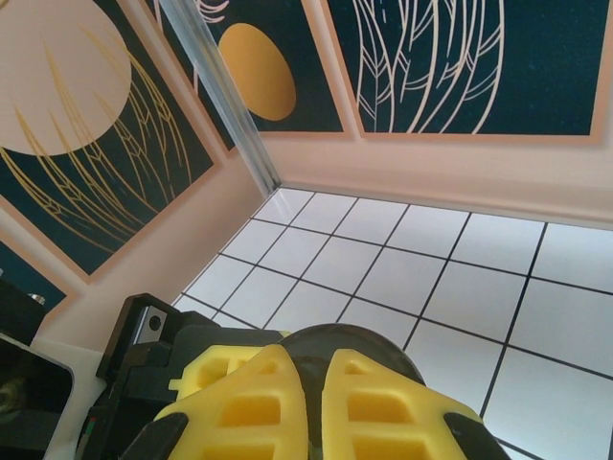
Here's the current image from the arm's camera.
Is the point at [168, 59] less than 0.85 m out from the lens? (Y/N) Y
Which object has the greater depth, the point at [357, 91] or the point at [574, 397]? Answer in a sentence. I'd go with the point at [357, 91].
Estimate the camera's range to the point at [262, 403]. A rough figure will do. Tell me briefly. About 0.07 m from the camera.
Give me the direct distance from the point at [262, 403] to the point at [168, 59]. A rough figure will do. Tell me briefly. Approximately 0.71 m.
